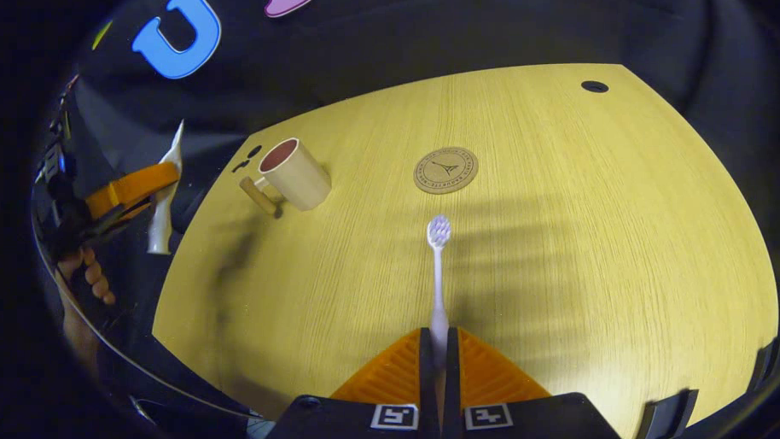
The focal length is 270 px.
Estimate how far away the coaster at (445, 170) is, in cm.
38.9
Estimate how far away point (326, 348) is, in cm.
25.9
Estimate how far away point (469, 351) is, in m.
0.106
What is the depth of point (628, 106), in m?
0.361
